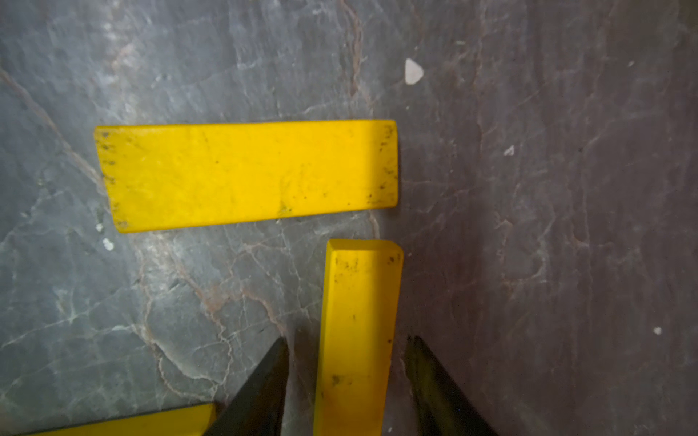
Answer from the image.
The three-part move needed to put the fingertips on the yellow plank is 0.4 cm to the right, 1.8 cm up and 0.2 cm back.
